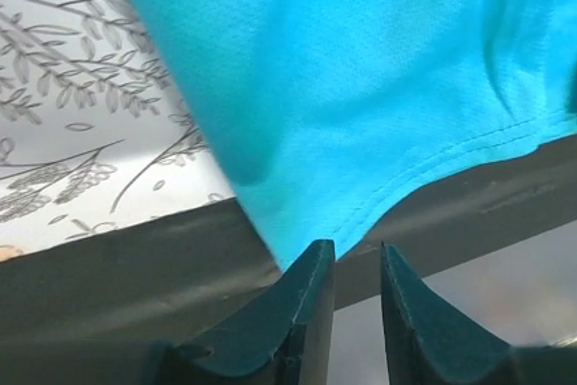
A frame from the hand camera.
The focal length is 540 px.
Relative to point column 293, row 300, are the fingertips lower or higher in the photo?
Higher.
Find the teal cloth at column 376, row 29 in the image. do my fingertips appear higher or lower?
Lower.
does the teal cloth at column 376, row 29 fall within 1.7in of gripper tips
Nope.
